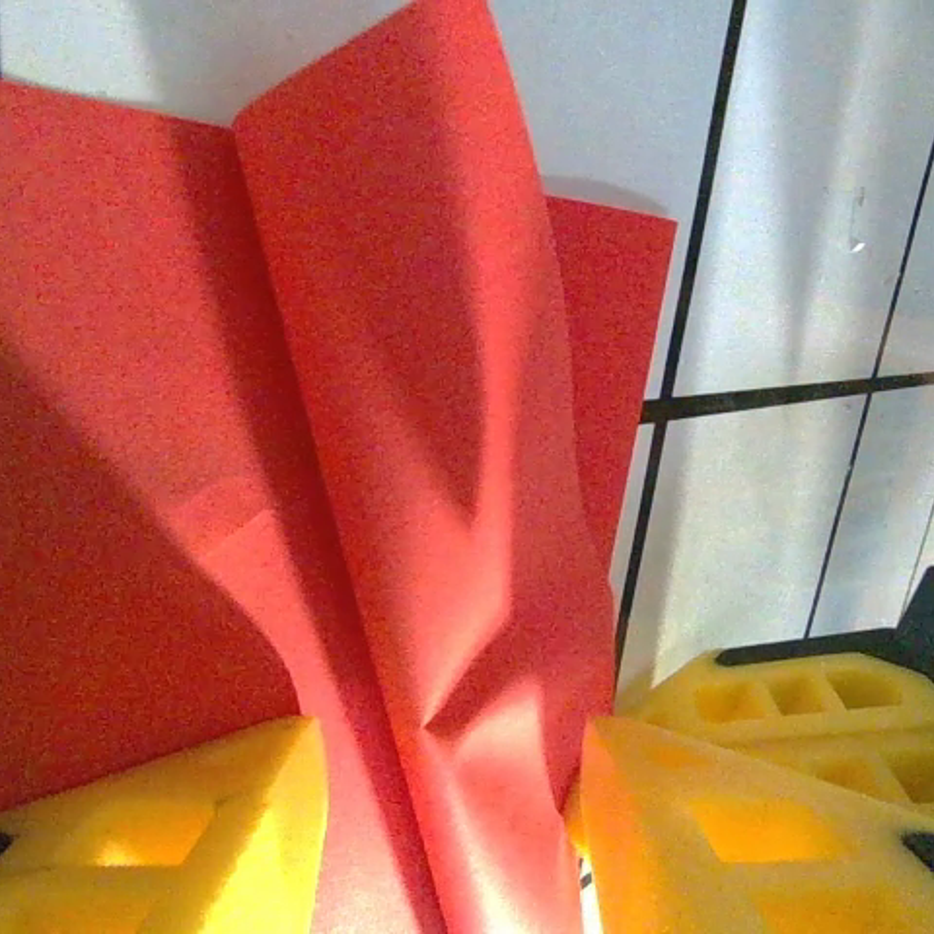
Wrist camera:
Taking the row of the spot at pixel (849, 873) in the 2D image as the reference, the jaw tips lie above it.
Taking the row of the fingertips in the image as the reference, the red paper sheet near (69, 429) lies above it.
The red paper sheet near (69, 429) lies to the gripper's left.
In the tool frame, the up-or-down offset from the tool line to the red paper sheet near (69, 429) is 4.7 centimetres up.
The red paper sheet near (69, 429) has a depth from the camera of 6.4 centimetres.
